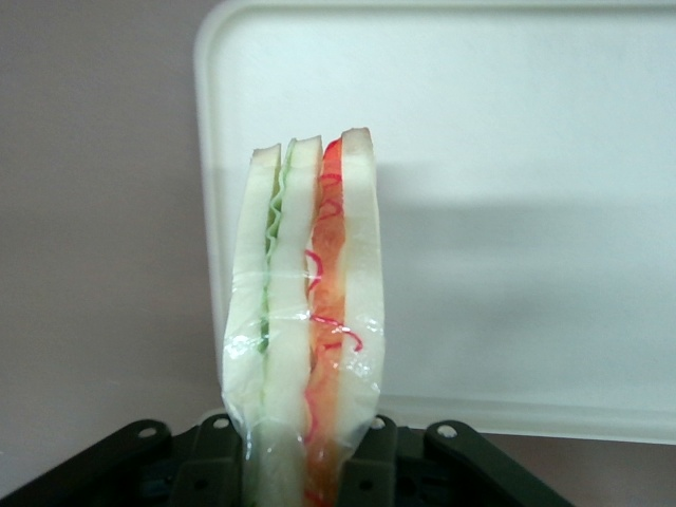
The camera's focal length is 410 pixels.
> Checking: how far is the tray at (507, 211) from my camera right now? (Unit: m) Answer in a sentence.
The camera sees the tray at (507, 211) at a depth of 0.251 m.
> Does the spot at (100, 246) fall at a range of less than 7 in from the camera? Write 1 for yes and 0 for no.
0
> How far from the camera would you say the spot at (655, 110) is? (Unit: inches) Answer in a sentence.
The spot at (655, 110) has a depth from the camera of 9.0 in.
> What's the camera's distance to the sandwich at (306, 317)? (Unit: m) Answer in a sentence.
The depth of the sandwich at (306, 317) is 0.116 m.
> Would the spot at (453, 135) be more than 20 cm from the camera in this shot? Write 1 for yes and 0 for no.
1
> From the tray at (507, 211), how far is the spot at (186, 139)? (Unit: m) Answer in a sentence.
The distance of the tray at (507, 211) from the spot at (186, 139) is about 0.203 m.
